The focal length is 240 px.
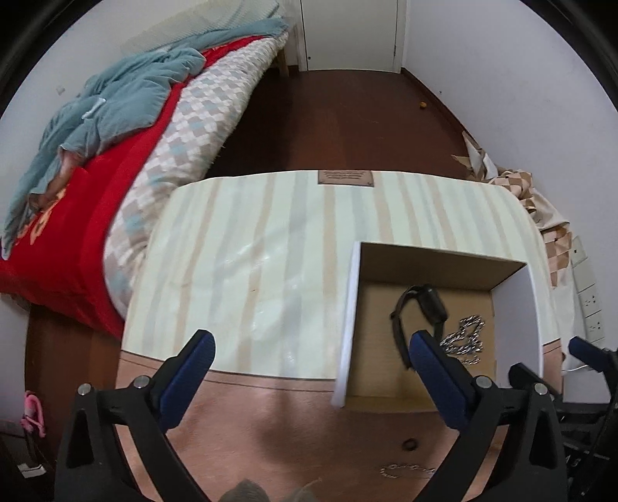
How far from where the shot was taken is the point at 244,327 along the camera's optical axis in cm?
21.7

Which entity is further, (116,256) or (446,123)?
(446,123)

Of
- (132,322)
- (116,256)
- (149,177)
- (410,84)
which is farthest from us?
(410,84)

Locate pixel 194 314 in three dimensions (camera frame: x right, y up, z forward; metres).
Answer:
(-0.123, -0.056, 0.225)

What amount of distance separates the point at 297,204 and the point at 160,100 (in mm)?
478

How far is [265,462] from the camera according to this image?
0.510ft

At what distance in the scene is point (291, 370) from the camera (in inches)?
7.74

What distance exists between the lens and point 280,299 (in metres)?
0.228

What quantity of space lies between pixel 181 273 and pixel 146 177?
202 mm

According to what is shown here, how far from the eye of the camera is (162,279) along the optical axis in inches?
9.70

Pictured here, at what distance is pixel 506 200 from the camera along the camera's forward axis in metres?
0.269

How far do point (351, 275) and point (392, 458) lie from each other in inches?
6.94

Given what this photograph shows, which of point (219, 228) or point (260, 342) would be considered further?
point (219, 228)

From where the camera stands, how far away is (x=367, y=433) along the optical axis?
0.165 m

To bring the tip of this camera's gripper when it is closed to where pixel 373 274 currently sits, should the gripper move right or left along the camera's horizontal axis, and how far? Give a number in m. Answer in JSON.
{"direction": "right", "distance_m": 0.058}

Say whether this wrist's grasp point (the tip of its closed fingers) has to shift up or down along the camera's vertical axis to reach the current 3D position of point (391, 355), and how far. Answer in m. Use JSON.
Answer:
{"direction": "down", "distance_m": 0.050}

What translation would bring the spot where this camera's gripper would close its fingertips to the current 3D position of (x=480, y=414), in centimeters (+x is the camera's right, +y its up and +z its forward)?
(5.1, -1.1, -8.5)

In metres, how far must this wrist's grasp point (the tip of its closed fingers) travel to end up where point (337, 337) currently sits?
0.088

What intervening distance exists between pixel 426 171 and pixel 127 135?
1.092 m

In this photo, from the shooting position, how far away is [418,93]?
132.5 centimetres

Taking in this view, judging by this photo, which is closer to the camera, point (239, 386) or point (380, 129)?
point (239, 386)

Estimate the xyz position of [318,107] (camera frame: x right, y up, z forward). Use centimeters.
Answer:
(4.3, 93.6, 120.9)

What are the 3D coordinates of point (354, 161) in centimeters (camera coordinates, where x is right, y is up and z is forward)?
(18.9, 43.5, 95.3)

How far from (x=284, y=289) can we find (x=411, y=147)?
109.6 centimetres

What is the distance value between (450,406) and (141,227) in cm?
37.9

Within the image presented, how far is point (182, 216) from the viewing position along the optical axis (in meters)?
0.288

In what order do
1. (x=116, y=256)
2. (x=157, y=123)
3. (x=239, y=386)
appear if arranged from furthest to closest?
(x=157, y=123)
(x=116, y=256)
(x=239, y=386)
